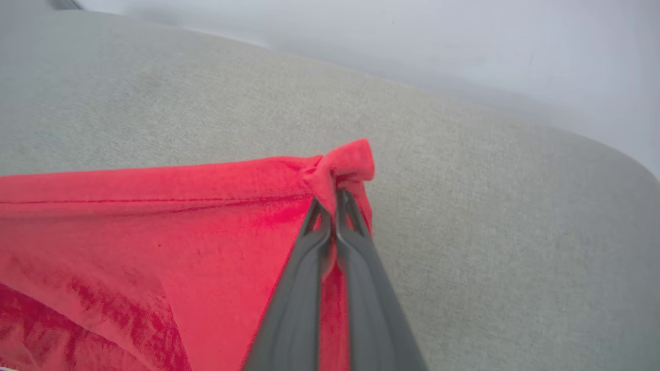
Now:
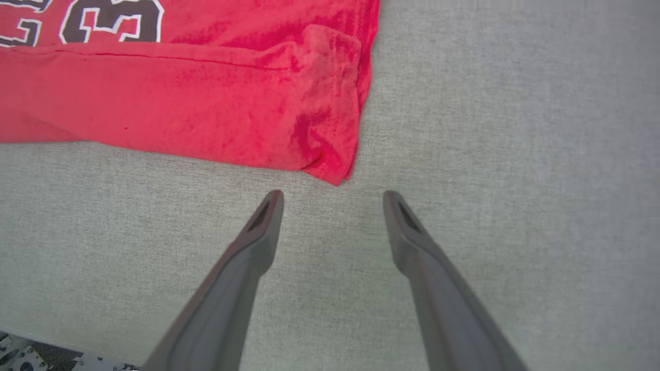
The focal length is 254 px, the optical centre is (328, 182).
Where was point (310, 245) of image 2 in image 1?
out of view
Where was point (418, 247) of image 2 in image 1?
on the gripper
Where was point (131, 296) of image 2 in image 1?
out of view
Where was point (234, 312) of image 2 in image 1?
on the gripper
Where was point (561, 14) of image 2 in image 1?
[526, 333]
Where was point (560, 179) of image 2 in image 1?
out of view
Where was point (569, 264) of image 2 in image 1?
out of view
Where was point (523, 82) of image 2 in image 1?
out of view
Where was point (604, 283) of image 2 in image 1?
out of view
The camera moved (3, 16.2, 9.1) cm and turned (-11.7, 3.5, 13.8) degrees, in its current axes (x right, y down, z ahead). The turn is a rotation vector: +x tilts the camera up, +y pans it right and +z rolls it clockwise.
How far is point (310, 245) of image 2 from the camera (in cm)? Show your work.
In image 1: out of view, so can't triangulate
Depth by eye ~ 15.3 cm
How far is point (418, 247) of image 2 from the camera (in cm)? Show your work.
In image 1: it moves with the camera, so can't triangulate
Depth by eye ~ 8.0 cm
